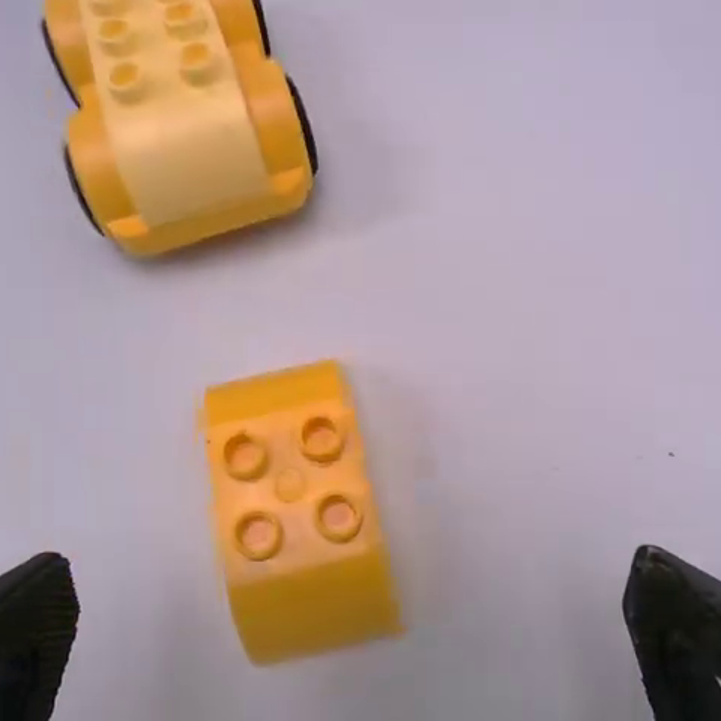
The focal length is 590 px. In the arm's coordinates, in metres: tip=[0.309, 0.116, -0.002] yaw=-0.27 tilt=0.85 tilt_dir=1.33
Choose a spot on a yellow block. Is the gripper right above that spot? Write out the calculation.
Yellow block: pixel (301, 541)
Spot straight below the gripper: (352, 588)
Error right in the image ≈ -0.010 m
Error up in the image ≈ 0.009 m
Image right, in the arm's axes = (cos(yaw), sin(yaw)) = (cos(-0.27), sin(-0.27)) = (0.964, -0.267)
Image up, in the arm's axes = (-sin(yaw), cos(yaw)) = (0.267, 0.964)
Move = error right * image right + error up * image up = -0.010 * (0.964, -0.267) + 0.009 * (0.267, 0.964) = (-0.007, 0.011) m
Goal = tip + move = (0.309, 0.116) + (-0.007, 0.011) = (0.302, 0.127) m
Length of the move = sqrt((-0.007)^2 + 0.011^2) = 0.013 m
Lined up (within 0.02 m)? 0.013 < 0.02, so yes
